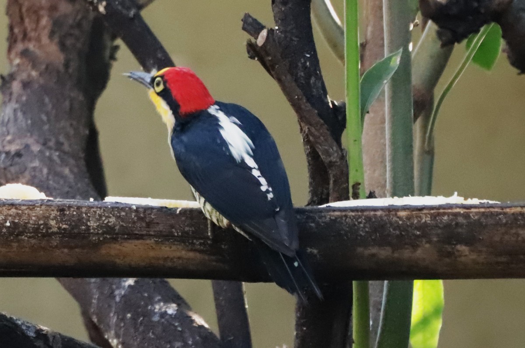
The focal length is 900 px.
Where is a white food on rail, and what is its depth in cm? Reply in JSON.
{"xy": [407, 201], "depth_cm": 57.6}
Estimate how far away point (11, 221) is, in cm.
53.2
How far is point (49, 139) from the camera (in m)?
0.873
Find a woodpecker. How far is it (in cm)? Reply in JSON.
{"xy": [232, 170], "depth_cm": 56.9}
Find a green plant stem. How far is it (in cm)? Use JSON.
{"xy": [452, 84], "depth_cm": 73.0}
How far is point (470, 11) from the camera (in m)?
0.687
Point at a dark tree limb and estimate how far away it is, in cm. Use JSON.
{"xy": [301, 107], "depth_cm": 58.0}
